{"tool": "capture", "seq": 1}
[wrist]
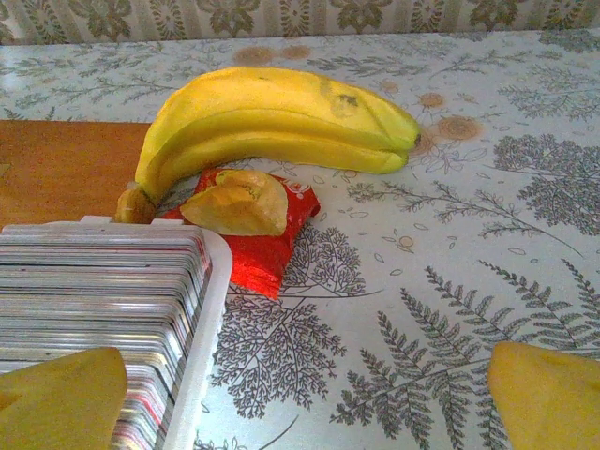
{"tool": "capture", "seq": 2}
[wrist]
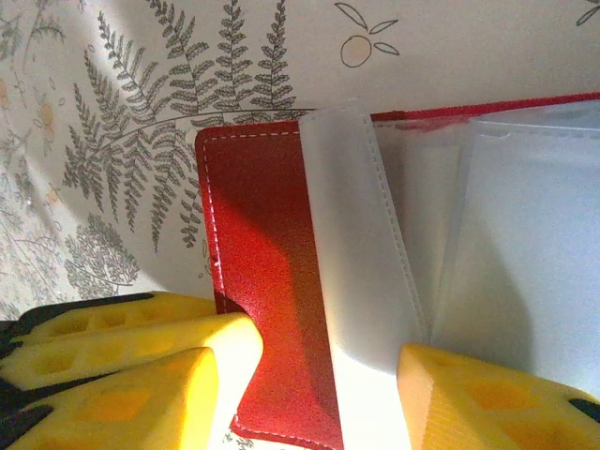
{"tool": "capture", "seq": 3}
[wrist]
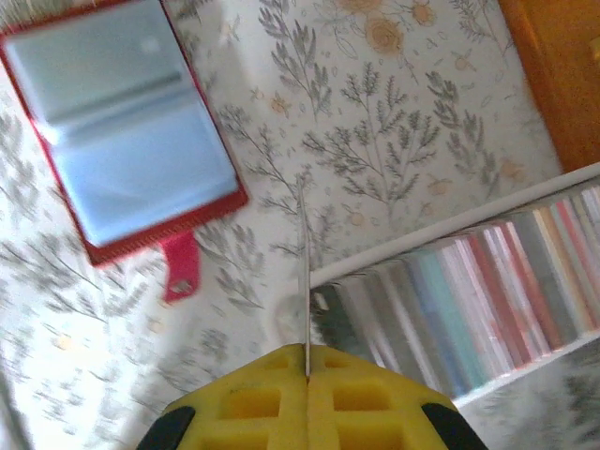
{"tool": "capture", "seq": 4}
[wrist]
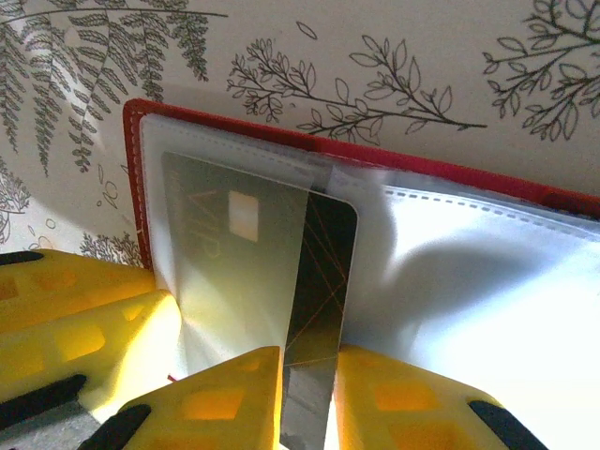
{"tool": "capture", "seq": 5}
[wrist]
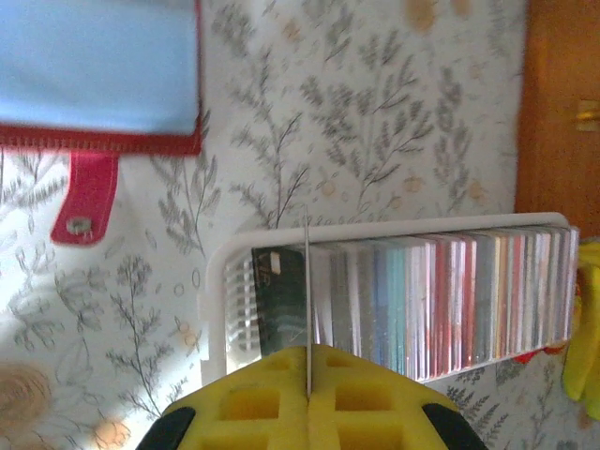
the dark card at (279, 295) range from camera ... 19.7 cm.
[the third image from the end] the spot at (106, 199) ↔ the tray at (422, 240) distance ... 19.3 cm.
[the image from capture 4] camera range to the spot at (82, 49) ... 10.9 cm.
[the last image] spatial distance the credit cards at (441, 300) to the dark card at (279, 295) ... 9.5 cm.
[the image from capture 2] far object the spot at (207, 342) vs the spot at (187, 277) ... The spot at (187, 277).
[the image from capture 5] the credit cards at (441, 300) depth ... 21.3 cm.
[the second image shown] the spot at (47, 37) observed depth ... 18.0 cm.
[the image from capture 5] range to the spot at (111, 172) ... 18.5 cm.
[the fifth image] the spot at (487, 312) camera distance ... 23.0 cm.
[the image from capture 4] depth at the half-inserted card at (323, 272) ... 8.0 cm.
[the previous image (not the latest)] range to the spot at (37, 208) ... 14.8 cm.
